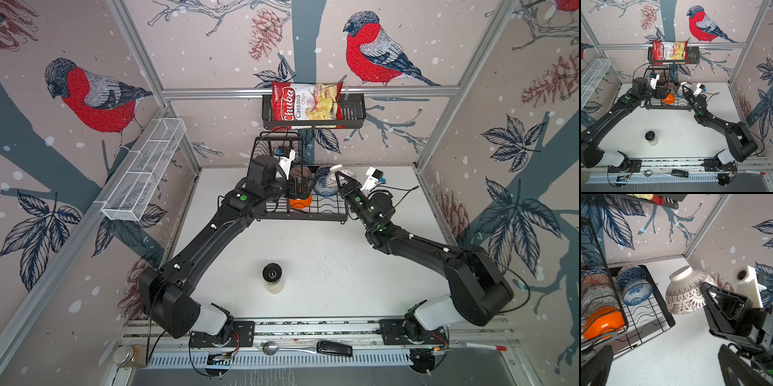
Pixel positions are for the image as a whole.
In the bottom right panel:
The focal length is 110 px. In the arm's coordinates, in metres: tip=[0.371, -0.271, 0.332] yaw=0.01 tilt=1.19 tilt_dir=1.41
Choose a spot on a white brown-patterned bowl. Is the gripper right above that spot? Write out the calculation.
White brown-patterned bowl: at (683, 293)
Spot straight below the gripper: (623, 373)
Offset right in the image ≈ 0.050 m
Offset up in the image ≈ 0.093 m
Image right, in the arm's axes = (cos(yaw), sin(yaw)) = (cos(0.01), sin(0.01)) = (1.000, 0.010)
Image up, in the arm's axes = (-sin(yaw), cos(yaw)) = (-0.010, 1.000)
Move = offset right × image right + offset up × image up = 0.050 × (1.000, 0.010) + 0.093 × (-0.010, 1.000) = (0.049, 0.093) m
Target = tip + move = (0.371, -0.271) + (0.049, 0.093) = (0.420, -0.178) m
Distance to move = √(0.049² + 0.093²) = 0.105 m
Lined up (within 0.02 m)? 0.105 ≥ 0.02, so no
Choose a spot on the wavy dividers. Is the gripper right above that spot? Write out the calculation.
Wavy dividers: at (644, 315)
Spot straight below the gripper: (623, 373)
Offset right in the image ≈ 0.042 m
Offset up in the image ≈ 0.172 m
Image right, in the arm's axes = (cos(yaw), sin(yaw)) = (cos(0.01), sin(0.01)) = (1.000, 0.010)
Image up, in the arm's axes = (-sin(yaw), cos(yaw)) = (-0.010, 1.000)
Move = offset right × image right + offset up × image up = 0.042 × (1.000, 0.010) + 0.172 × (-0.010, 1.000) = (0.040, 0.172) m
Target = tip + move = (0.371, -0.271) + (0.040, 0.172) = (0.411, -0.099) m
Distance to move = √(0.040² + 0.172²) = 0.177 m
Lined up (within 0.02 m)? 0.177 ≥ 0.02, so no
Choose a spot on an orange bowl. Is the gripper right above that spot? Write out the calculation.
Orange bowl: at (603, 322)
Spot straight below the gripper: (623, 373)
Offset right in the image ≈ -0.082 m
Offset up in the image ≈ 0.097 m
Image right, in the arm's axes = (cos(yaw), sin(yaw)) = (cos(0.01), sin(0.01)) = (1.000, 0.010)
Image up, in the arm's axes = (-sin(yaw), cos(yaw)) = (-0.010, 1.000)
Move = offset right × image right + offset up × image up = -0.082 × (1.000, 0.010) + 0.097 × (-0.010, 1.000) = (-0.083, 0.096) m
Target = tip + move = (0.371, -0.271) + (-0.083, 0.096) = (0.288, -0.175) m
Distance to move = √((-0.083)² + 0.096²) = 0.127 m
Lined up (within 0.02 m)? 0.127 ≥ 0.02, so no
